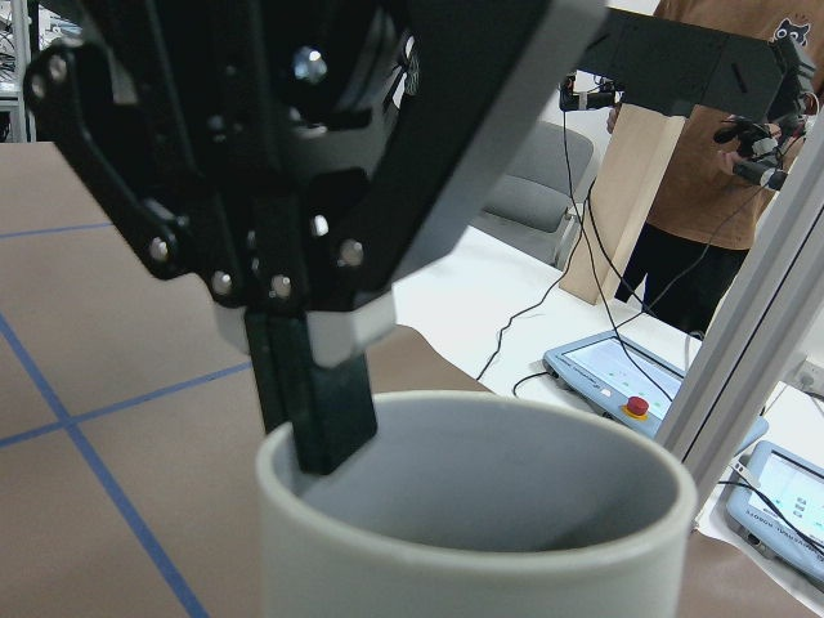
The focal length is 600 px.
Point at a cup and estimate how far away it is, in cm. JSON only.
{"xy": [484, 505], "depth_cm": 17.0}
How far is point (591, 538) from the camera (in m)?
0.155
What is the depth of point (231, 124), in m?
0.131
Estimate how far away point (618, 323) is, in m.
1.186
